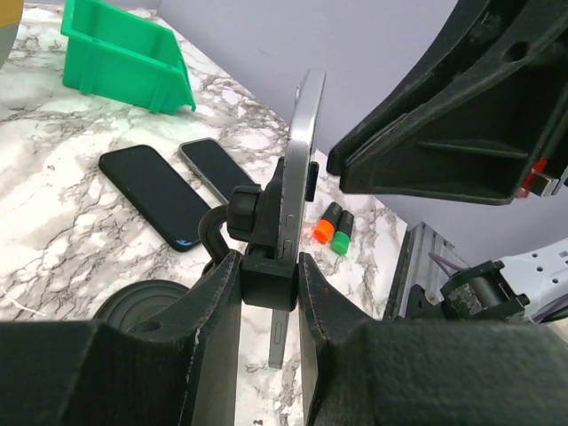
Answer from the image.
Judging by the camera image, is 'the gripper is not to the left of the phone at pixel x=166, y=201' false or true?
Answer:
true
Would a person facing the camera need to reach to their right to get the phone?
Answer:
yes
